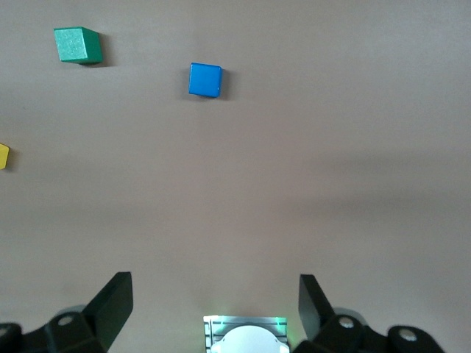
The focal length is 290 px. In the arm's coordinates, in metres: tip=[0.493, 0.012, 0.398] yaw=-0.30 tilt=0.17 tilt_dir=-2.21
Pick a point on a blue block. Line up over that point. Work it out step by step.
Blue block: pixel (204, 76)
Where the gripper would land: (241, 151)
Offset right in the picture ≈ -0.058 m
Offset up in the picture ≈ 0.136 m
Picture right, in the arm's axes = (cos(yaw), sin(yaw)) = (cos(-0.30), sin(-0.30)) = (0.955, -0.296)
Picture up, in the arm's axes = (-sin(yaw), cos(yaw)) = (0.296, 0.955)
Move = offset right × picture right + offset up × picture up = -0.058 × (0.955, -0.296) + 0.136 × (0.296, 0.955) = (-0.015, 0.147) m
Target = tip + move = (0.493, 0.012) + (-0.015, 0.147) = (0.478, 0.159) m
Length of the move = √((-0.015)² + 0.147²) = 0.148 m
Already lined up (within 0.02 m)? 0.148 ≥ 0.02, so no
